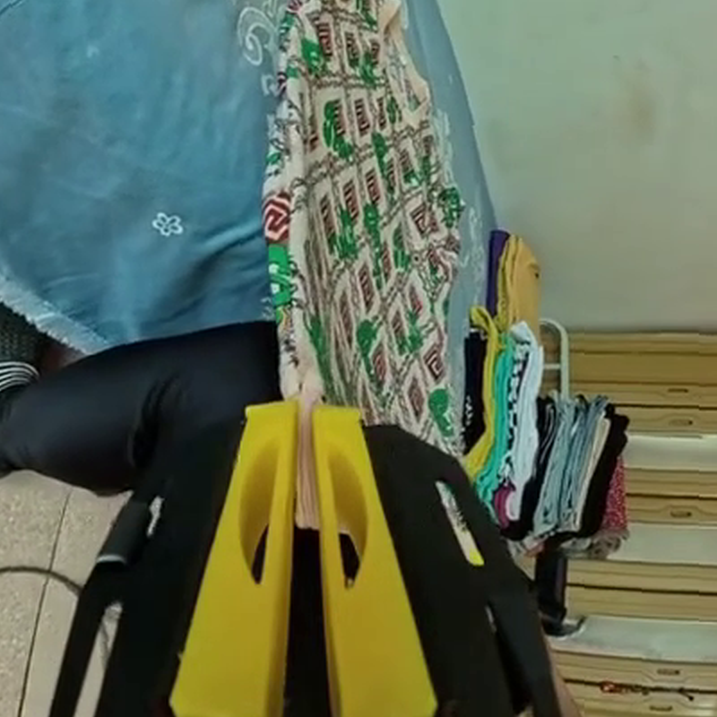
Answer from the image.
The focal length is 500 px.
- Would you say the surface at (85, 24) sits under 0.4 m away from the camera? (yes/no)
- yes
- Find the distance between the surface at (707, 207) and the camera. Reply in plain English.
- Its depth is about 1.480 m.
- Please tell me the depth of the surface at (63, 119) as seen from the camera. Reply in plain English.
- It's roughly 0.256 m from the lens.
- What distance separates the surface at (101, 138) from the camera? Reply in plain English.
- Roughly 0.274 m from the viewpoint.
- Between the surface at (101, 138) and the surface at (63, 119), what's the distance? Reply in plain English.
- 0.027 m
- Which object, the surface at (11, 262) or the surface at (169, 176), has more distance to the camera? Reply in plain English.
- My answer is the surface at (11, 262).
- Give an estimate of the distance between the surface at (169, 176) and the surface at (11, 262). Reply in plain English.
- I'd say 0.208 m.
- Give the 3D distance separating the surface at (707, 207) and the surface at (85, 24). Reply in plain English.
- Looks like 1.875 m.
